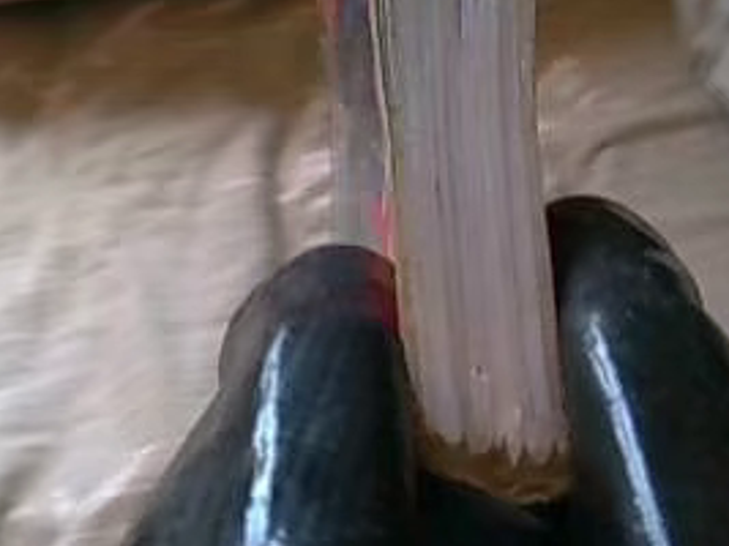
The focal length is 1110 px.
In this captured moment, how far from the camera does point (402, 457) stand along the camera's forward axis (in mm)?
63

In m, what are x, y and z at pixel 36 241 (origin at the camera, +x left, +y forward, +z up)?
(0.180, 0.619, 0.016)

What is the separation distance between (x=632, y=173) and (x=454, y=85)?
19.96 inches

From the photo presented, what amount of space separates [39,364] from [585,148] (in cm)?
30.1

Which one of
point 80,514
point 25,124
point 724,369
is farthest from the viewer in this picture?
point 25,124

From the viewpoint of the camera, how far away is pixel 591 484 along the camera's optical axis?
6.4 centimetres

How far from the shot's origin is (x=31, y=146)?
68.5cm

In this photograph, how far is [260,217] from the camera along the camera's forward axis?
596 millimetres

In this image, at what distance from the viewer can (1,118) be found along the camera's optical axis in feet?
2.341

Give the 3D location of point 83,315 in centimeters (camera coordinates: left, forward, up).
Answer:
(14.3, 57.0, -2.3)

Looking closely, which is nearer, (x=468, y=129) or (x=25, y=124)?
(x=468, y=129)

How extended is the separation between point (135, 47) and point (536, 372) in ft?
2.296

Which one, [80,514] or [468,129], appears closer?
[468,129]

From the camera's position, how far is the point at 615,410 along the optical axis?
0.065 m

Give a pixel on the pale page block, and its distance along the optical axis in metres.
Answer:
[454, 66], 0.075 metres

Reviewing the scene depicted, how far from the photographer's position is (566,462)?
2.70 inches

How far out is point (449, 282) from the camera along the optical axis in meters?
0.073

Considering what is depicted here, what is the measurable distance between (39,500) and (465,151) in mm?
456
